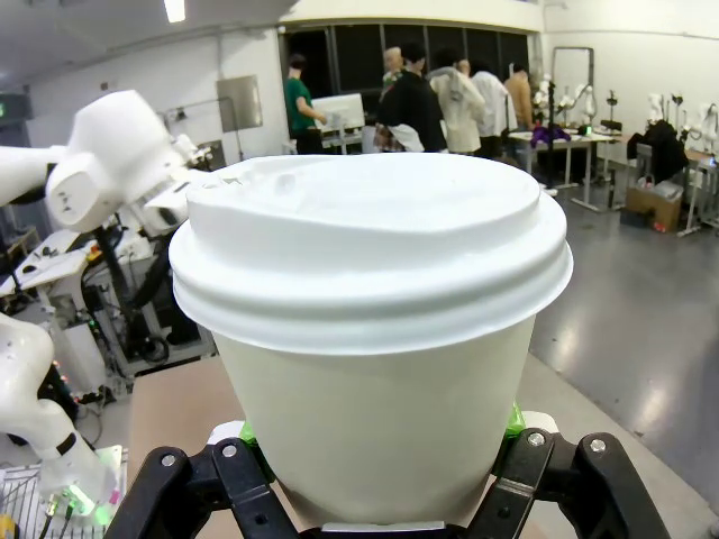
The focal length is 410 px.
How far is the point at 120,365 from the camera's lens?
6.955 feet

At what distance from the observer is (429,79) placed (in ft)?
9.942

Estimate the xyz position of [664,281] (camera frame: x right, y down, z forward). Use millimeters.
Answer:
(2398, 24, 2593)

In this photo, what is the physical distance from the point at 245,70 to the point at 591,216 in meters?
5.070

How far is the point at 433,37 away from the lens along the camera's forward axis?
5.985m

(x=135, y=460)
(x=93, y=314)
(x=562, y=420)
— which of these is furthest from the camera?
(x=93, y=314)

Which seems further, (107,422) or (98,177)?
(107,422)

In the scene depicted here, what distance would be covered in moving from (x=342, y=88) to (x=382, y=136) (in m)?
3.286

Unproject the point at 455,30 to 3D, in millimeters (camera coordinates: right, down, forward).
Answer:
(1645, -4262, 6025)

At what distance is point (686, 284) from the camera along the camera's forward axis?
2.510 metres

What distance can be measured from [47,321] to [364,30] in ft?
19.634

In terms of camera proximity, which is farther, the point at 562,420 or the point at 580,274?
the point at 580,274

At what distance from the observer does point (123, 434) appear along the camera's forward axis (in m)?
1.846

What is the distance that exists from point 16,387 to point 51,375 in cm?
167.6

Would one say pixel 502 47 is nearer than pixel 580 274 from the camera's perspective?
No

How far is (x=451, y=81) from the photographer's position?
2.963 metres

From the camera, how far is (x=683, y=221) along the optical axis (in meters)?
3.550

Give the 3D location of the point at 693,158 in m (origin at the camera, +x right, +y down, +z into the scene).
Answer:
(3.387, -1.212, 3.017)

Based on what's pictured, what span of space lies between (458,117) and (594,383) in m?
2.290

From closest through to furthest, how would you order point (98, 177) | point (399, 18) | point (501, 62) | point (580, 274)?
1. point (98, 177)
2. point (580, 274)
3. point (399, 18)
4. point (501, 62)

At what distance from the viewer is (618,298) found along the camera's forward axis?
249.2 cm

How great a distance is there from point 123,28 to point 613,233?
5918 millimetres

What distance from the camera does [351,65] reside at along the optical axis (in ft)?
19.253
